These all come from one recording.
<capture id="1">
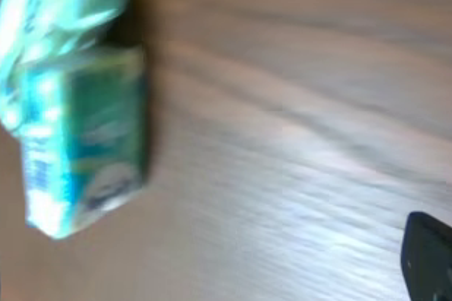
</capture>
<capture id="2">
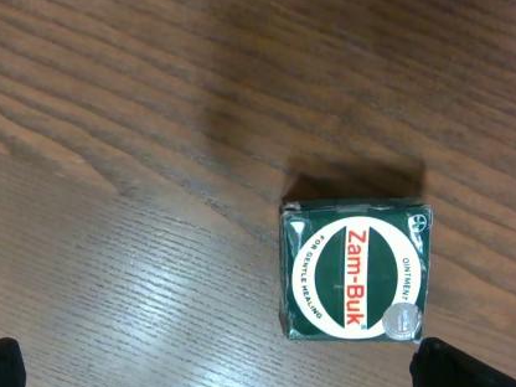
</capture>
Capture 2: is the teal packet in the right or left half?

right

